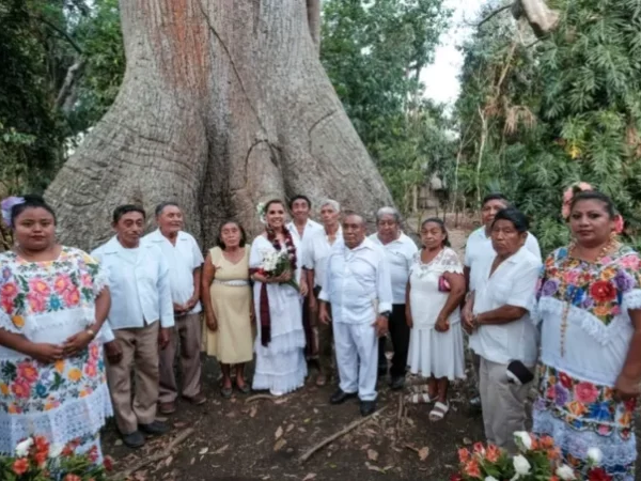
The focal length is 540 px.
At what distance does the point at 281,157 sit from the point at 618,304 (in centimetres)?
386

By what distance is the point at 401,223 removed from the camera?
5.25m

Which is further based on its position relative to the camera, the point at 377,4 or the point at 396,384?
the point at 377,4

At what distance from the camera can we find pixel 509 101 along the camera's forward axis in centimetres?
1114

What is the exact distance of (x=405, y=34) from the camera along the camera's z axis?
1260 centimetres

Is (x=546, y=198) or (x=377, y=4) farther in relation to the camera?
(x=377, y=4)

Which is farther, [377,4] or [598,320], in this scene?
[377,4]

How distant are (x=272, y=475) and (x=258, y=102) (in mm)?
3700

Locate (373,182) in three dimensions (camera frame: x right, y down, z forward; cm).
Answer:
(56, -62, 570)

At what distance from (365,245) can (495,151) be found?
30.9ft

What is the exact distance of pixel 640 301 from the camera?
230 centimetres

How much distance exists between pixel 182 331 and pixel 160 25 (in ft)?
10.5

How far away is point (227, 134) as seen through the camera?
219 inches

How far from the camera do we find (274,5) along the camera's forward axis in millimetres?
5889

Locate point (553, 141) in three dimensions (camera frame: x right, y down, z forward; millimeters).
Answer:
(3617, -1531, 8228)

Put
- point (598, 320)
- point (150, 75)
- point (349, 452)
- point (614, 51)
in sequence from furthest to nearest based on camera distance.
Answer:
point (614, 51) → point (150, 75) → point (349, 452) → point (598, 320)

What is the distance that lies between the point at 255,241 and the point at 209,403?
1.38m

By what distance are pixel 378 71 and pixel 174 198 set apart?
8341mm

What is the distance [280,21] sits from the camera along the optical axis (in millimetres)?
5926

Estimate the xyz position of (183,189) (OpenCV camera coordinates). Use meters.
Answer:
(-1.30, -0.48, 5.11)

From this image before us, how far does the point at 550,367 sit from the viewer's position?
8.82 feet

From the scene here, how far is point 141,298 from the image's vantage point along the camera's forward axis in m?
3.76

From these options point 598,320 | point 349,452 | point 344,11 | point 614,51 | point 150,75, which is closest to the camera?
point 598,320
